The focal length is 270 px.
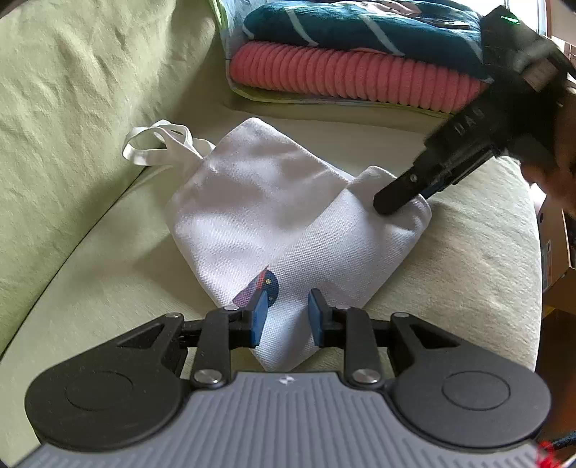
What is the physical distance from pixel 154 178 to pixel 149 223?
12.2cm

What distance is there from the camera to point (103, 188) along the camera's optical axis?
338 millimetres

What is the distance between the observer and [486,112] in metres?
0.119

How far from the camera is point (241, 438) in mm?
43

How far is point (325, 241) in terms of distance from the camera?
7.22 inches

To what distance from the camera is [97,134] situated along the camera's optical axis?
30.1 cm

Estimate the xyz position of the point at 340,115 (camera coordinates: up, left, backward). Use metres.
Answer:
(0.198, -0.083, -0.402)

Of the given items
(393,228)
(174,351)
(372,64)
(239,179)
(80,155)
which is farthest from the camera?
(372,64)

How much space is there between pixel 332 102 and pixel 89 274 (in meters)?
0.448

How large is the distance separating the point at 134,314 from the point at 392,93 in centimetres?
44.3

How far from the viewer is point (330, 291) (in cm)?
16.9

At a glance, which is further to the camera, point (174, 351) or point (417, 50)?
point (417, 50)

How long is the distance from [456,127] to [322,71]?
1.082 feet

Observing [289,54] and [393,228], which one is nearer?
[393,228]

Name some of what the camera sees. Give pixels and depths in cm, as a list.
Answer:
- pale green sofa (468, 259): 18.6 cm
- white canvas shopping bag (252, 201): 22.2 cm
- ribbed coral blanket (353, 76): 36.8 cm

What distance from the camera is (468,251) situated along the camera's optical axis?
0.622ft

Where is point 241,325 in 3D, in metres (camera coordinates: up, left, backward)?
(-0.032, 0.017, -0.096)

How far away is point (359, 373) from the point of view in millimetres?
63
